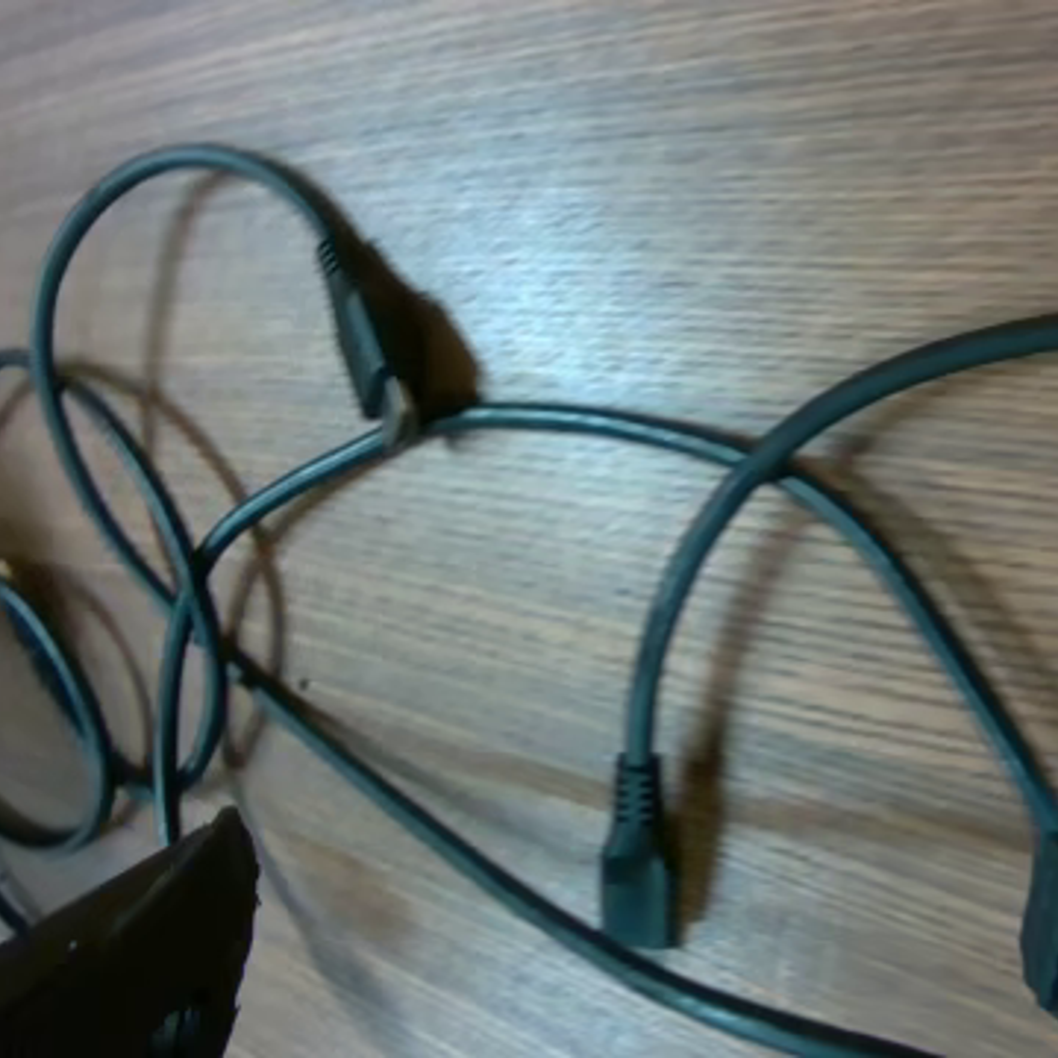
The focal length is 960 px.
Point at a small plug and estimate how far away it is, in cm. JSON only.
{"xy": [636, 856], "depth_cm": 18.1}
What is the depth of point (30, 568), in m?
0.303
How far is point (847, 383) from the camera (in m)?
0.158
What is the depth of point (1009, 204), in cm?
15.0
